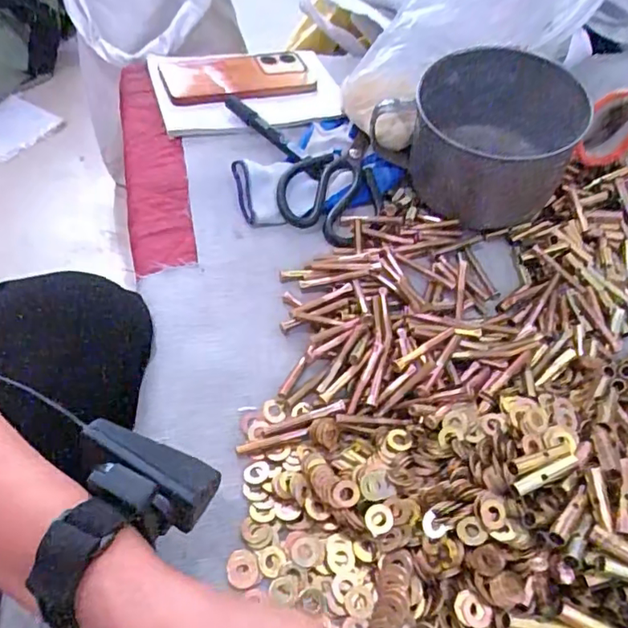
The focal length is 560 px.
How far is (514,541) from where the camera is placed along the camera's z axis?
0.31 m

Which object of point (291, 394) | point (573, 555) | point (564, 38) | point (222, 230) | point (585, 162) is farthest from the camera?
point (564, 38)

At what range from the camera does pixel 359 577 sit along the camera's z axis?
1.050 ft

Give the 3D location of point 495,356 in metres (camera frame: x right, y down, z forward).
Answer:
(0.132, 0.031, 0.404)

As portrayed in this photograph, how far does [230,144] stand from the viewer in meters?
0.54

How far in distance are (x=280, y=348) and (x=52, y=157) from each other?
0.95m

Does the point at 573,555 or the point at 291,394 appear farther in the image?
the point at 291,394

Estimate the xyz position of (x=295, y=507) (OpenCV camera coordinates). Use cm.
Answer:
(-1.2, 11.8, 33.9)

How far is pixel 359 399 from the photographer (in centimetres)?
38.3

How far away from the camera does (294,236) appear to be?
1.571 ft

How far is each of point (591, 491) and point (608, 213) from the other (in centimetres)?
28.6

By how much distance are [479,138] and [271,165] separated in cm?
20.0

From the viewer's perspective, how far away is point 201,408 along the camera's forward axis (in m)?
0.37

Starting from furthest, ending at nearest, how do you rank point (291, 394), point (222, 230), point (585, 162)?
point (585, 162) > point (222, 230) > point (291, 394)

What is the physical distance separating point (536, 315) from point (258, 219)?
0.25m

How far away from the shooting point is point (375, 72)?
1.628 ft

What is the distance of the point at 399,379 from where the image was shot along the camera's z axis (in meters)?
0.38

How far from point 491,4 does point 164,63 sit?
1.131 ft

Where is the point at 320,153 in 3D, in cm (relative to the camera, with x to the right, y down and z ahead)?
(0.6, -15.5, 53.9)

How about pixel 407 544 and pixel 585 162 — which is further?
pixel 585 162

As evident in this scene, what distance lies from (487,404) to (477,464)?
0.05 meters

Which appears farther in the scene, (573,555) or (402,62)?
(402,62)

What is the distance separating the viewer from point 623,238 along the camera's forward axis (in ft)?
1.62
